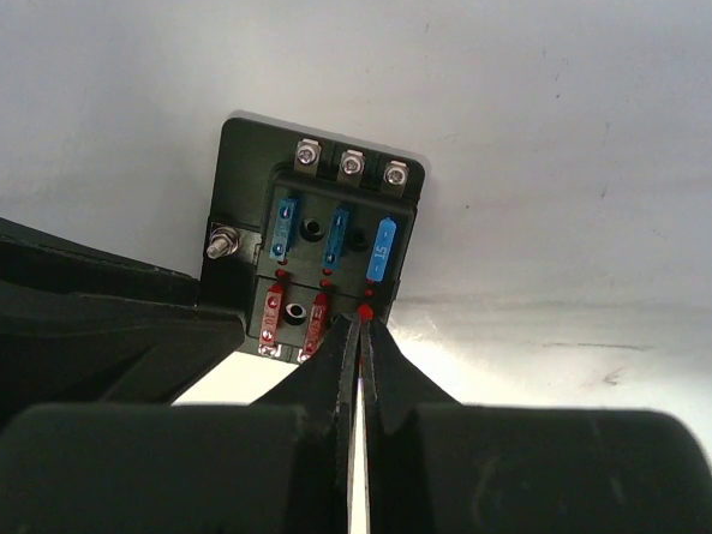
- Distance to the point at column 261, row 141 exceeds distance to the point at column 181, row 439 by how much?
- 12.7 centimeters
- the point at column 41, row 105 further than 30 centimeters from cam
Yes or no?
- no
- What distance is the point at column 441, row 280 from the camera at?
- 17.5 centimeters
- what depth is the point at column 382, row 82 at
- 15.6 centimeters
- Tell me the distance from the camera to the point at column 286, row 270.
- 16.6 centimeters
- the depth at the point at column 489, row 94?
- 15.6 centimeters
